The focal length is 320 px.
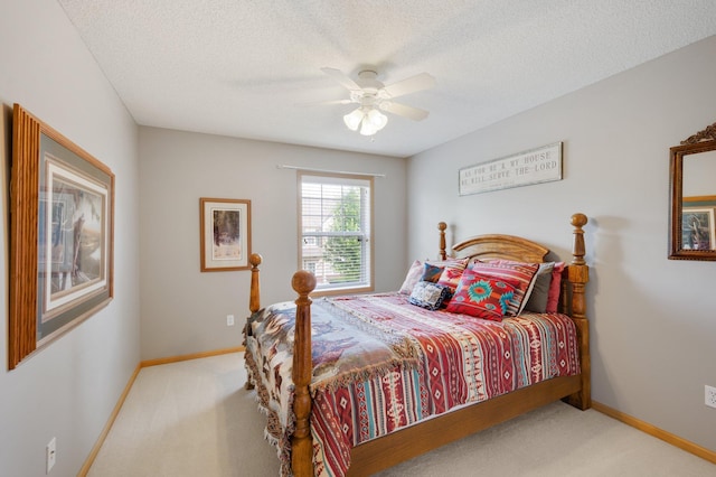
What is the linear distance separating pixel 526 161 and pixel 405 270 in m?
2.25

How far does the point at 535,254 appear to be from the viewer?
283 cm

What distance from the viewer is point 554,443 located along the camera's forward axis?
206 centimetres

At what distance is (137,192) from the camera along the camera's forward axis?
3.21 m

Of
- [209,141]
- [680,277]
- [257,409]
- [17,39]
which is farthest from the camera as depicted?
[209,141]

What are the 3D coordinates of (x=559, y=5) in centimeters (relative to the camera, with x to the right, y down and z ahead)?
(102, -118, 161)

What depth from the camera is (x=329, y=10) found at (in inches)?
64.1

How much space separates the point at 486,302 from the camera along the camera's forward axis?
241cm

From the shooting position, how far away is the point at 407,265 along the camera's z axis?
464cm

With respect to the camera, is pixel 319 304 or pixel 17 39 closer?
pixel 17 39

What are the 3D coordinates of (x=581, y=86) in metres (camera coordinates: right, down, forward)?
(1.75, -1.19, 2.50)

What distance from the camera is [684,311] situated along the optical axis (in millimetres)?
2006

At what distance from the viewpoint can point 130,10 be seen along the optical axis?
5.38 feet

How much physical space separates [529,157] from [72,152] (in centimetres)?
330

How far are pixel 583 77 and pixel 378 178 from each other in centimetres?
254

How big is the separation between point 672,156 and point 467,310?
1.65m

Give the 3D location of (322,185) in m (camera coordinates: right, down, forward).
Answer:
(-0.47, -0.70, 4.20)

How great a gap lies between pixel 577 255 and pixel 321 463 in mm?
2301

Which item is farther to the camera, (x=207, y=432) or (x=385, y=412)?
(x=207, y=432)

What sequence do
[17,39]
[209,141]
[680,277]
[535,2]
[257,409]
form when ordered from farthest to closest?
[209,141] → [257,409] → [680,277] → [535,2] → [17,39]

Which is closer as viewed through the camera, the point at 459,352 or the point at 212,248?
the point at 459,352

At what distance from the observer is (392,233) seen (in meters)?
4.57

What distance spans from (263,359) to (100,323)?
3.65 ft
